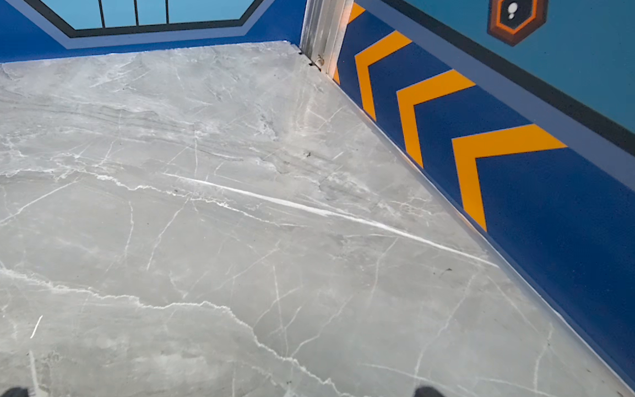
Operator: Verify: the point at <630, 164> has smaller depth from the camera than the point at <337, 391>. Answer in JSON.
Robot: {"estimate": false}
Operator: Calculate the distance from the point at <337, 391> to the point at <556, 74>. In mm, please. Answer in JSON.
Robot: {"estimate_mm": 251}
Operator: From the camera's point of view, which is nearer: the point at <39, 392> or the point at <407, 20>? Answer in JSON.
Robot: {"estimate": "point at <39, 392>"}
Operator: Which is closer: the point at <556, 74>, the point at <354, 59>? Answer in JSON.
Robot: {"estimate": "point at <556, 74>"}
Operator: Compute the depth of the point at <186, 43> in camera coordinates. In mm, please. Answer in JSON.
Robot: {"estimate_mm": 429}
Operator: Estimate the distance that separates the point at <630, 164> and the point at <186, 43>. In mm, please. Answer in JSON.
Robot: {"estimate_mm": 407}
